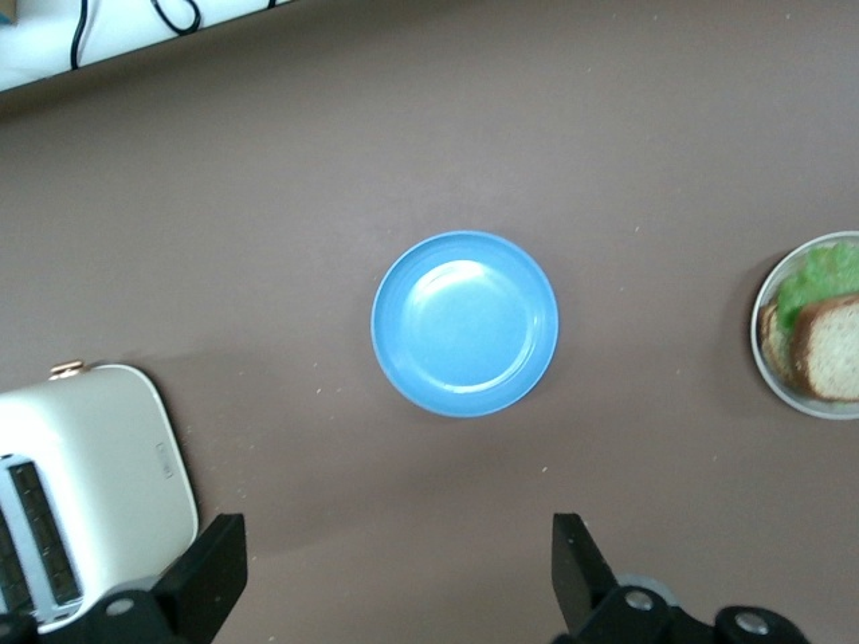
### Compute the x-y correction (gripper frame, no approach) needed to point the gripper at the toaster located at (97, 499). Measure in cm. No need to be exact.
28 to the left / 11 down

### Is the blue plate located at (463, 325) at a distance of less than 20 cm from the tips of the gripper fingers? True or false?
False.

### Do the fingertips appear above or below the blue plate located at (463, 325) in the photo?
Below.

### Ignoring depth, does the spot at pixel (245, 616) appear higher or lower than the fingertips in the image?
Lower.

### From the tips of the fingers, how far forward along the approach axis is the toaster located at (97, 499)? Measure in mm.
277

